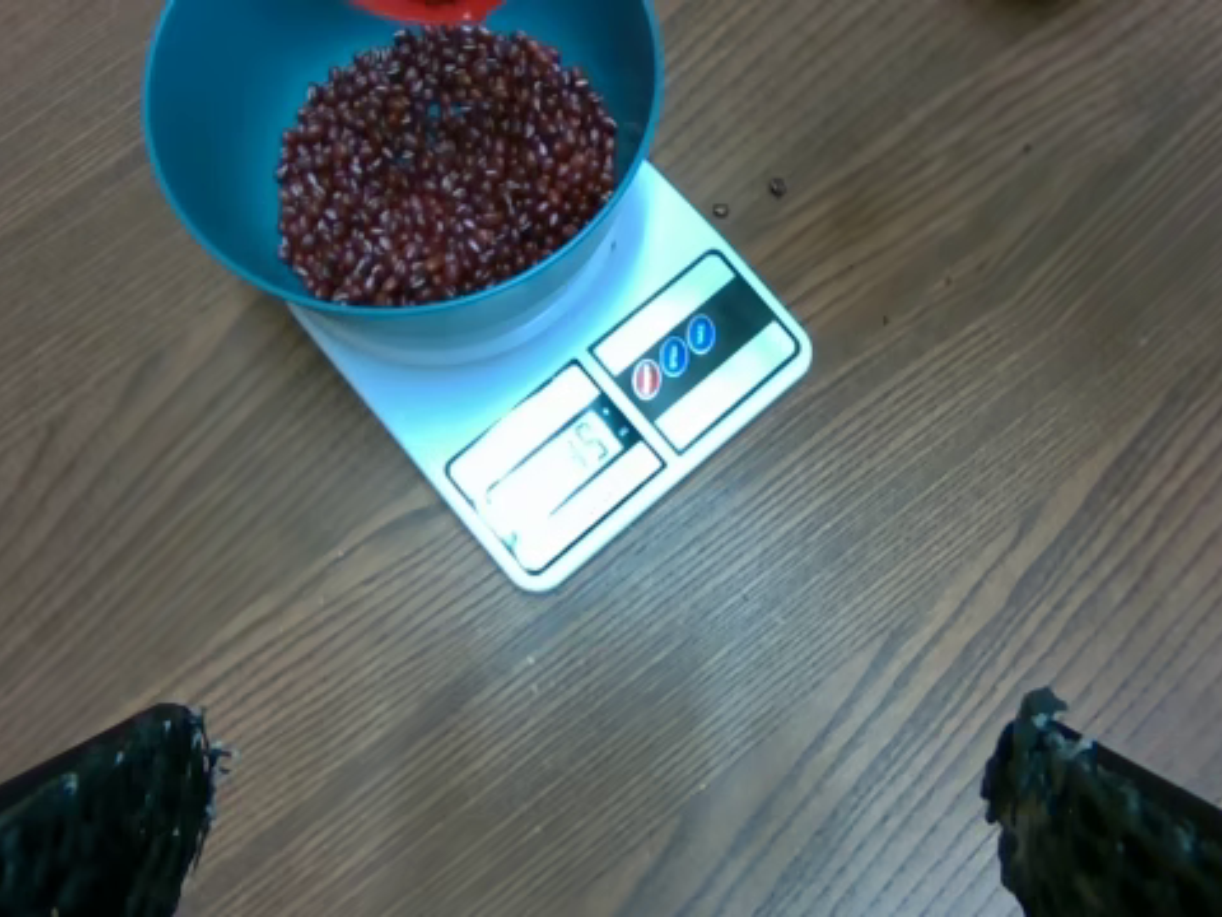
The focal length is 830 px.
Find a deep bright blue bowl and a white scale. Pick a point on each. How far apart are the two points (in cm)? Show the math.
Deep bright blue bowl: at (243, 52), depth ≈ 29.9 cm
White scale: at (553, 419), depth ≈ 32.6 cm
Gap in the image plane ≈ 17.3 cm
Depth gap = 32.6 - 29.9 = 2.7 cm
Straight-line distance = √(gap in the image plane² + depth gap²) = √(17.3² + 2.7²) = 17.5 cm
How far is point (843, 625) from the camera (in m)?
0.326
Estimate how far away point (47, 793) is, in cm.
7.0
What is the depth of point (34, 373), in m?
0.358
